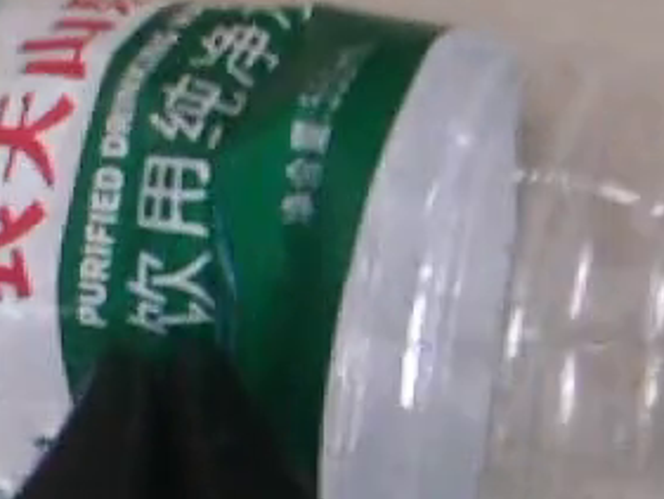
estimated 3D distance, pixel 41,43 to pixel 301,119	37 millimetres
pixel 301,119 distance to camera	118 millimetres
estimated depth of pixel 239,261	117 millimetres
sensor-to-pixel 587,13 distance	163 millimetres
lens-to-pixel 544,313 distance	165 millimetres
